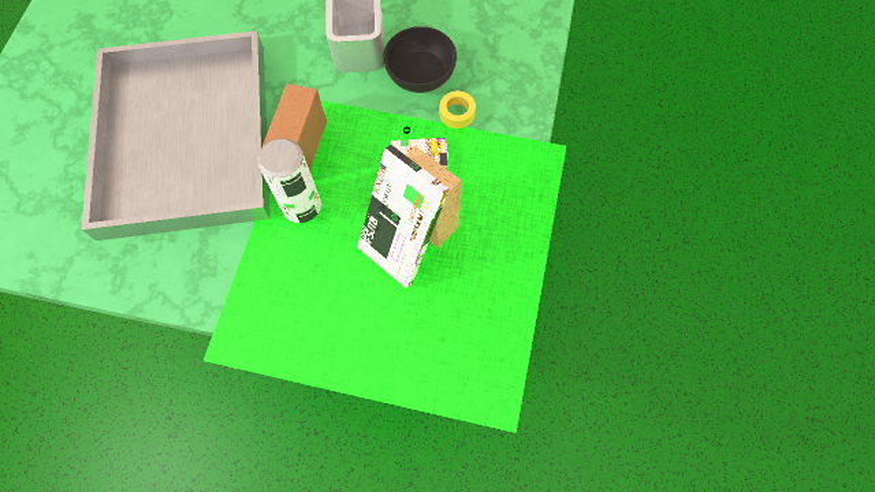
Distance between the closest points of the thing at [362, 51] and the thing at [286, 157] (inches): 7.9 inches
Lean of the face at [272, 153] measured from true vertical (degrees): 90 deg
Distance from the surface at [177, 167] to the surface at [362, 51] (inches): 12.1 inches
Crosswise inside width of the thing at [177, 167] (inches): 8.5 inches
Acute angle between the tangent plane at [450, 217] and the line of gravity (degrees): 0 deg
